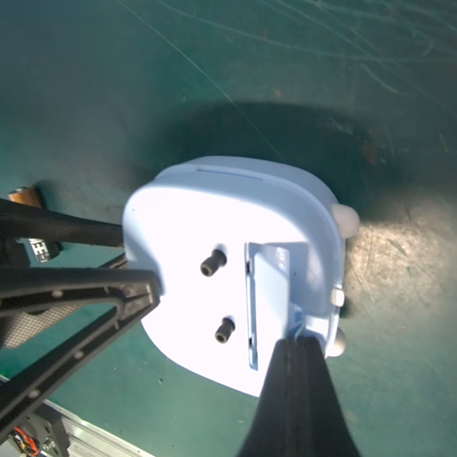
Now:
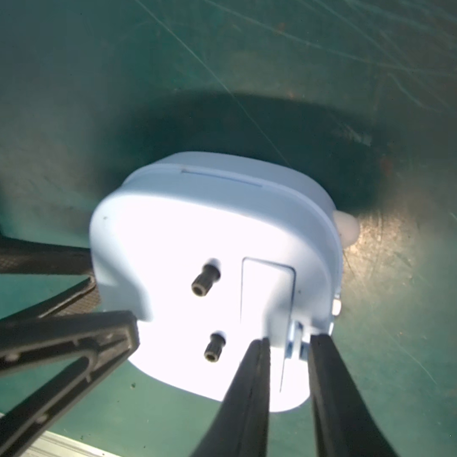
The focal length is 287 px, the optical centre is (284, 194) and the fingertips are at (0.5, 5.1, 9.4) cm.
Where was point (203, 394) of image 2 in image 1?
[218, 381]
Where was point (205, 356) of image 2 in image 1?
[215, 336]
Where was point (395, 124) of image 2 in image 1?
[373, 111]
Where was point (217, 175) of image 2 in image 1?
[225, 172]
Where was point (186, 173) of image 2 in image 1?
[200, 171]
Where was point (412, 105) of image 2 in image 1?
[387, 92]
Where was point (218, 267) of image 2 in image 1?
[225, 252]
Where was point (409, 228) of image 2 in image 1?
[399, 213]
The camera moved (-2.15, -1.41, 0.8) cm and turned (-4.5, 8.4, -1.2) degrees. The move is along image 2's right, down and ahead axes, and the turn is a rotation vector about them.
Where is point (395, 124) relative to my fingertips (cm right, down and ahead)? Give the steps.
In image 1: (373, 111)
Lens distortion: small
With the camera's turn undone = (373, 111) rotated by (4.5, -8.4, 1.2) degrees = (332, 91)
Shift in x = 332 - 395 = -63 px
Pixels from centre = 332 - 284 = 48 px
Depth = (focal length × move right - pixels from centre × move ahead) / shift = (287 × (-2.15) - 48 × 0.8) / (-63) = (-617.05 - 38.4) / (-63) = -655.45 / (-63) = 10.4 cm
Right of the camera = (x - centre x) × depth / focal length = (395 - 284) × 10.4 / 287 = 4.0 cm
Down from the camera = (y - centre y) × depth / focal length = (124 - 194) × 10.4 / 287 = -2.5 cm
Offset = (right, down, depth) - fingertips = (4.0, -2.5, 10.4) - (0.5, 5.1, 9.4) = (3.5, -7.6, 1.0) cm
Would the fingertips close on that exact spot? no
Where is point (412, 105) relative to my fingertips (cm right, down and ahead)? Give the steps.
In image 1: (387, 92)
Lens distortion: small
With the camera's turn undone = (387, 92) rotated by (4.5, -8.4, 1.2) degrees = (346, 72)
Shift in x = 346 - 412 = -66 px
Pixels from centre = 346 - 284 = 62 px
Depth = (focal length × move right - pixels from centre × move ahead) / shift = (287 × (-2.15) - 62 × 0.8) / (-66) = (-617.05 - 49.6) / (-66) = -666.65 / (-66) = 10.1 cm
Right of the camera ≈ 4.5 cm
Down from the camera ≈ -2.9 cm
Offset = (right, down, depth) - fingertips = (4.5, -2.9, 10.1) - (0.5, 5.1, 9.4) = (4.0, -8.0, 0.7) cm
Would the fingertips close on that exact spot? no
